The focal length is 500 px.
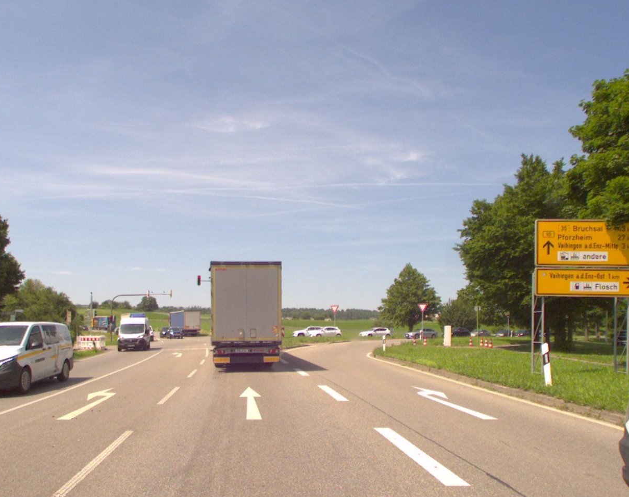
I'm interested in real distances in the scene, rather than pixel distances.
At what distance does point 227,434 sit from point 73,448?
2.13m

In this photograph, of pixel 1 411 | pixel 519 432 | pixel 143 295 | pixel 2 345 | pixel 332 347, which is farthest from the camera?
pixel 143 295

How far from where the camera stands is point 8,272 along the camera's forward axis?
72.3 feet

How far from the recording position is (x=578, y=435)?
24.2 ft

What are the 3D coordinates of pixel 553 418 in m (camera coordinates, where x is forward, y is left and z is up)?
(8.86, -4.04, -2.90)

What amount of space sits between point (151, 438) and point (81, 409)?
3.44 meters

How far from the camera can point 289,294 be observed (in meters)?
17.9

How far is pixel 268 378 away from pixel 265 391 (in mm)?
3620

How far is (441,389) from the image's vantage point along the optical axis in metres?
13.1

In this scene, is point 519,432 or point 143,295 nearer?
point 519,432

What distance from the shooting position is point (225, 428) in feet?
24.1

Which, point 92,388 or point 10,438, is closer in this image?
point 10,438

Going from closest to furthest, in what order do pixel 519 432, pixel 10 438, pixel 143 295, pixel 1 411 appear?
pixel 10 438
pixel 519 432
pixel 1 411
pixel 143 295

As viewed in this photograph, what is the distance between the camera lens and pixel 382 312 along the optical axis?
78.1 metres

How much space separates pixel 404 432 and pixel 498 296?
2973 cm

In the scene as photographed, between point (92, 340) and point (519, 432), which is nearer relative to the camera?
point (519, 432)

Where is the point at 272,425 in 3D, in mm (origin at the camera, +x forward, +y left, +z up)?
(7745, 677, -2788)

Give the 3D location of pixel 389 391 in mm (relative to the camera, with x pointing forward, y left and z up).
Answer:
(12343, -1804, -3486)

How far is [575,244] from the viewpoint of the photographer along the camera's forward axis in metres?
14.7

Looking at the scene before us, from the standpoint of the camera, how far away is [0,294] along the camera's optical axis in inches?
884

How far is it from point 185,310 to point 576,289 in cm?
6579

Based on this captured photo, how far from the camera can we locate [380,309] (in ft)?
254

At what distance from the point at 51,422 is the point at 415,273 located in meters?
72.5
